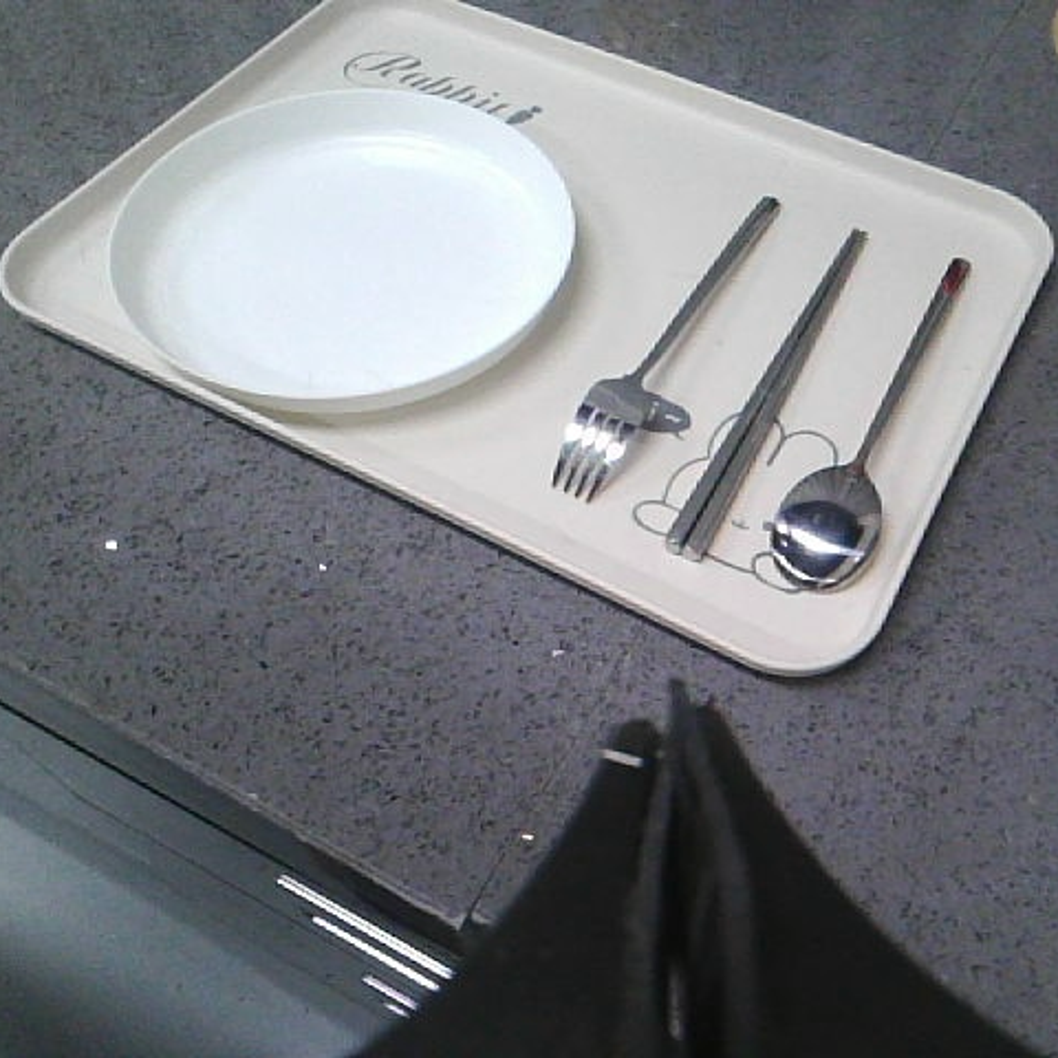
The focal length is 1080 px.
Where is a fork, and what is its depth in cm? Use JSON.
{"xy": [620, 406], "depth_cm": 41.0}
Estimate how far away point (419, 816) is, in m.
0.33
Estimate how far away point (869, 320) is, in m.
0.45
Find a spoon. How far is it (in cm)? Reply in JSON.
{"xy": [825, 530], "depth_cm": 38.2}
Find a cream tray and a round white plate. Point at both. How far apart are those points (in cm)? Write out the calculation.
Cream tray: at (664, 159), depth ≈ 50.6 cm
Round white plate: at (336, 252), depth ≈ 45.7 cm
Difference across the image ≈ 14.9 cm
Depth difference = 50.6 - 45.7 = 4.9 cm
Distance = √(difference across the image² + depth difference²) = √(14.9² + 4.9²) = 15.7 cm
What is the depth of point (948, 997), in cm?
6.6
